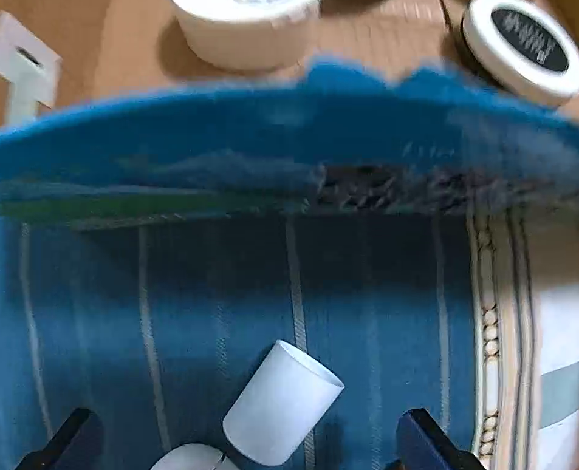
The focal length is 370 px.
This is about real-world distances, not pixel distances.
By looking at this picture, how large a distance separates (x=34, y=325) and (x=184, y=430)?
0.339 feet

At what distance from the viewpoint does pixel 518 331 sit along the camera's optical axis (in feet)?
0.551

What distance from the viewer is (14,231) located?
177 mm

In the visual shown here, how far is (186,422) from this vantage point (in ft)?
0.527

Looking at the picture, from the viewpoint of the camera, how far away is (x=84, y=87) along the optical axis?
7.18 inches

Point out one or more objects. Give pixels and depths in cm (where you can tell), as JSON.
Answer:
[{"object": "white cylinder", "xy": [281, 405], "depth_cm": 13.6}, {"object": "white jar", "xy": [245, 0]}, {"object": "black-topped jar", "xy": [521, 46]}, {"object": "open cardboard box", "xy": [51, 0]}]

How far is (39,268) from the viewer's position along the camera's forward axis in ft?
0.573

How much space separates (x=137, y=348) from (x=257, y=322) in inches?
2.43

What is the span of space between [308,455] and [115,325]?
11.7 cm

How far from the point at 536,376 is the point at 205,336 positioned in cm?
18.0

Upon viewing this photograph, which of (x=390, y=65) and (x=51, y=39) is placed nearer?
(x=51, y=39)

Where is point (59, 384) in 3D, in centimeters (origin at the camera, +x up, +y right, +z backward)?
(-7.7, -12.3, -16.3)

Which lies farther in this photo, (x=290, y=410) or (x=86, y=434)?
(x=290, y=410)

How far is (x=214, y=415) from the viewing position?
0.162m

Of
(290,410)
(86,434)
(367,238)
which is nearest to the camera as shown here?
(86,434)

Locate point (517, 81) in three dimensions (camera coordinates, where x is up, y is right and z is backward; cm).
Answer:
(8.6, 12.0, -15.9)

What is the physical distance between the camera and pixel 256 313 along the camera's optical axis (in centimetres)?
17.2

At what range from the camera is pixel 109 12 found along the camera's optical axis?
20.2 centimetres
